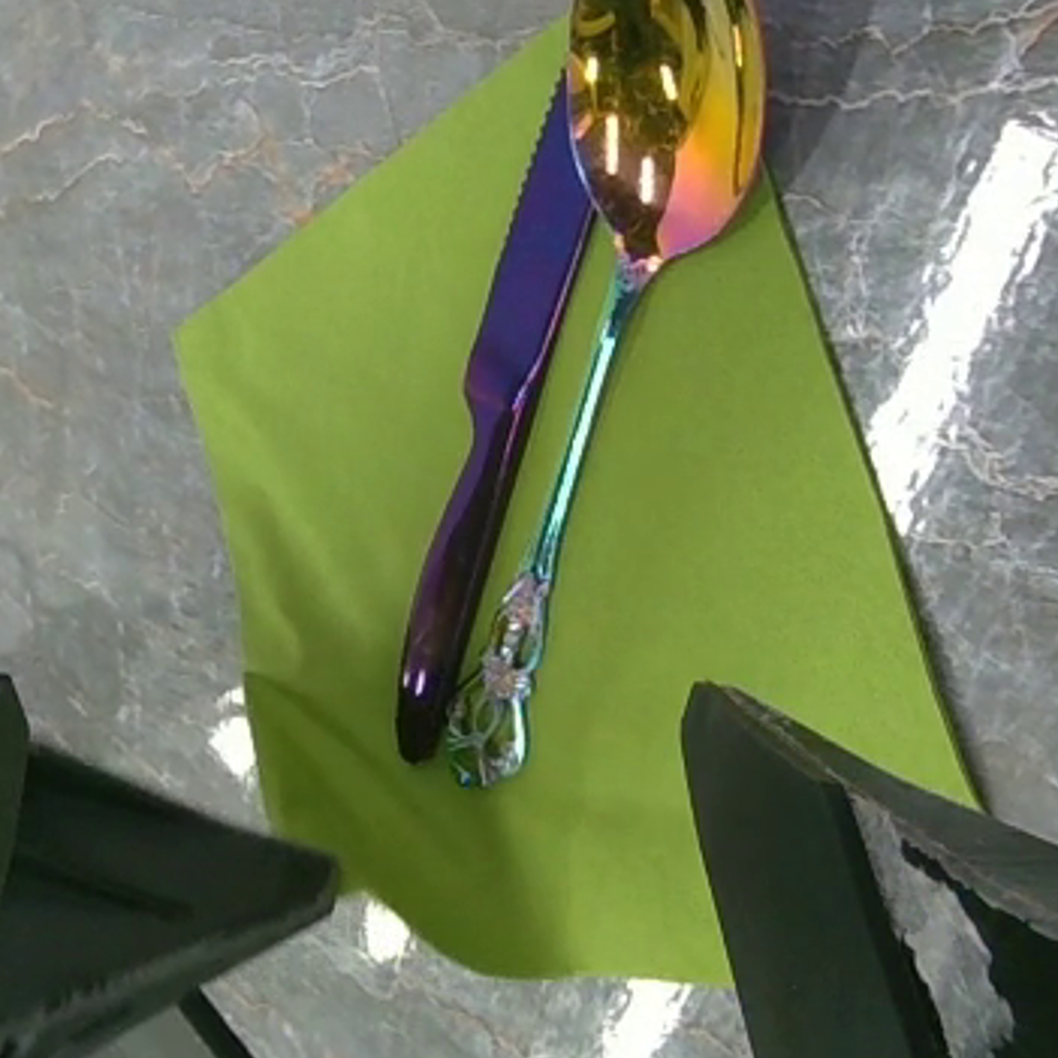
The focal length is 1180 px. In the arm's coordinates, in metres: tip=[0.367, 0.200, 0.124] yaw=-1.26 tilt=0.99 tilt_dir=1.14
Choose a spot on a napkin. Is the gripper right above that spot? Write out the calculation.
Napkin: pixel (730, 550)
Spot straight below the gripper: (798, 555)
Gap right in the image ≈ -0.014 m
Gap up in the image ≈ -0.002 m
Image right, in the arm's axes = (cos(yaw), sin(yaw)) = (cos(-1.26), sin(-1.26)) = (0.306, -0.952)
Image up, in the arm's axes = (-sin(yaw), cos(yaw)) = (0.952, 0.306)
Move = gap right × image right + gap up × image up = -0.014 × (0.306, -0.952) + (-0.002) × (0.952, 0.306) = (-0.006, 0.013) m
Target = tip + move = (0.367, 0.200) + (-0.006, 0.013) = (0.361, 0.213) m
Length of the move = √((-0.006)² + 0.013²) = 0.014 m
Lined up (within 0.02 m)? 0.014 < 0.02, so yes
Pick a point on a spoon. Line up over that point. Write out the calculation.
Spoon: pixel (664, 37)
Spot straight below the gripper: (798, 555)
Gap right in the image ≈ -0.019 m
Gap up in the image ≈ 0.090 m
Image right, in the arm's axes = (cos(yaw), sin(yaw)) = (cos(-1.26), sin(-1.26)) = (0.306, -0.952)
Image up, in the arm's axes = (-sin(yaw), cos(yaw)) = (0.952, 0.306)
Move = gap right × image right + gap up × image up = -0.019 × (0.306, -0.952) + 0.090 × (0.952, 0.306) = (0.080, 0.046) m
Target = tip + move = (0.367, 0.200) + (0.080, 0.046) = (0.447, 0.246) m
Length of the move = √(0.080² + 0.046²) = 0.092 m
Lined up to begin with (within 0.02 m)? 0.092 ≥ 0.02, so no
